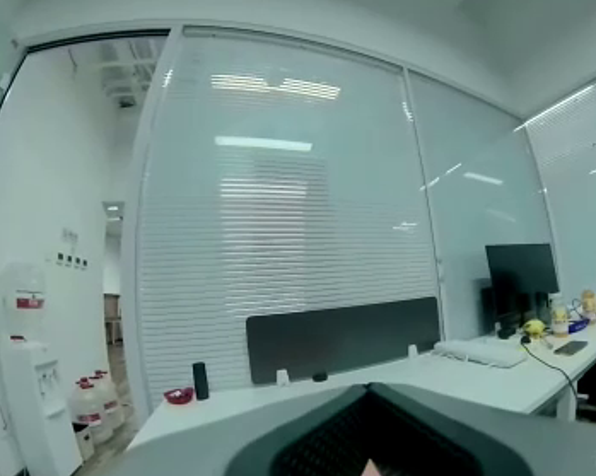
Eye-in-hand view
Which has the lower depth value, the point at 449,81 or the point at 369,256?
point at 369,256
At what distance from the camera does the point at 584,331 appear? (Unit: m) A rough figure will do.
0.63
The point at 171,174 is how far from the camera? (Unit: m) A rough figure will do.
0.96
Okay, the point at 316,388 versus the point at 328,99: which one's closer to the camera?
point at 316,388
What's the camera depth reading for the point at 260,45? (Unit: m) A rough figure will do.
1.16
